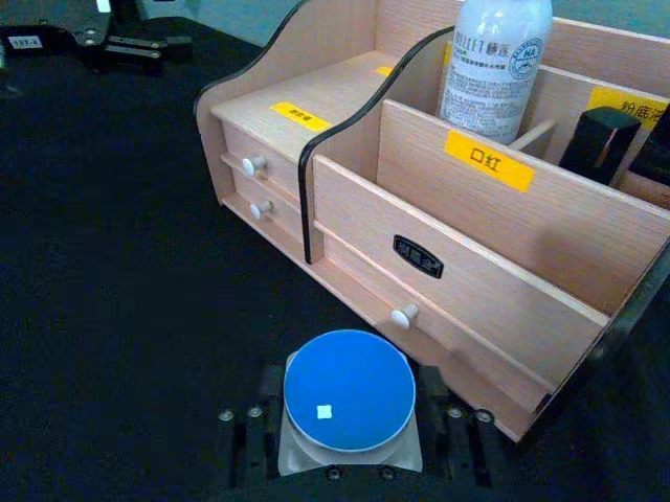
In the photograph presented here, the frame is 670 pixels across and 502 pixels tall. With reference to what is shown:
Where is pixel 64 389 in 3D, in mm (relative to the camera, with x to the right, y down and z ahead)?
(-149, 77, 228)

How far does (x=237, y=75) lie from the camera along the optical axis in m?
0.295

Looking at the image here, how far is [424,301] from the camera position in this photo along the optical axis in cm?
21.4

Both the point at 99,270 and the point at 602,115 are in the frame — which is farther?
the point at 99,270

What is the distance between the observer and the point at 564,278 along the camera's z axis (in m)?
0.212

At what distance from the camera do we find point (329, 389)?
16.6cm

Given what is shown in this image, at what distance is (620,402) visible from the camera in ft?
0.709

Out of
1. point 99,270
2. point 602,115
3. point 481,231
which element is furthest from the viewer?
point 99,270

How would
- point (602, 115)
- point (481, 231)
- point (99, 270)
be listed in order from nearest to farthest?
point (602, 115) < point (481, 231) < point (99, 270)

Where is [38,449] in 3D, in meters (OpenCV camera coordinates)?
(-0.148, 0.100, 0.205)

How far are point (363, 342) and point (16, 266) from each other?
0.886 feet

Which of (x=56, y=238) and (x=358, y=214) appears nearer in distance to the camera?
(x=358, y=214)

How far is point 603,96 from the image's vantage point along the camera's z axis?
21.2 cm

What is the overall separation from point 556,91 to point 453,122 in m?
0.061

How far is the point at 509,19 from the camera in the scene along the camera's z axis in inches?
7.21

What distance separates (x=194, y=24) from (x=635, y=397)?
807 mm

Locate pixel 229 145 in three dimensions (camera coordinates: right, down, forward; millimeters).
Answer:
(-76, -79, 307)

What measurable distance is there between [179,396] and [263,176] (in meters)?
0.152

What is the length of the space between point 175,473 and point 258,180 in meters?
0.184

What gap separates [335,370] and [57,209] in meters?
0.301

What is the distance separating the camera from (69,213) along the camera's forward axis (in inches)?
13.38

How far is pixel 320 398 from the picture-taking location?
16.7cm
